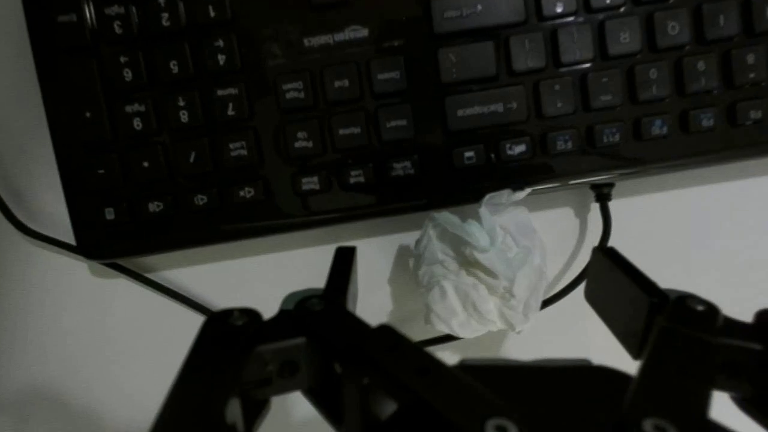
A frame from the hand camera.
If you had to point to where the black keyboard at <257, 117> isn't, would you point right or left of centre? right
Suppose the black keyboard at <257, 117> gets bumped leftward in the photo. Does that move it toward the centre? no
